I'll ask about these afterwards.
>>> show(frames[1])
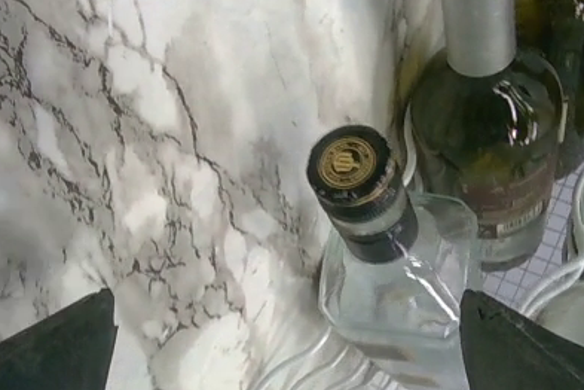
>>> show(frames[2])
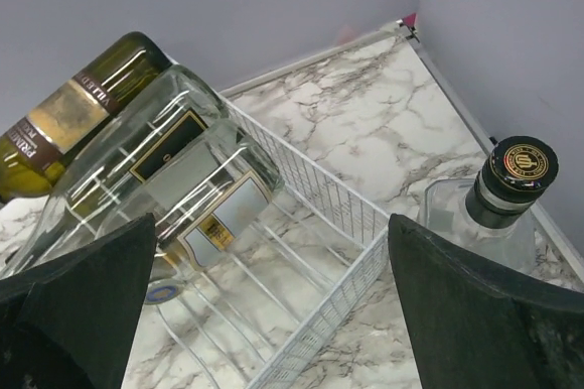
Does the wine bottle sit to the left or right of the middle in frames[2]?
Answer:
Left.
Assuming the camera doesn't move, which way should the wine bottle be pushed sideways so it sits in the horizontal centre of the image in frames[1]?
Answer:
Left.
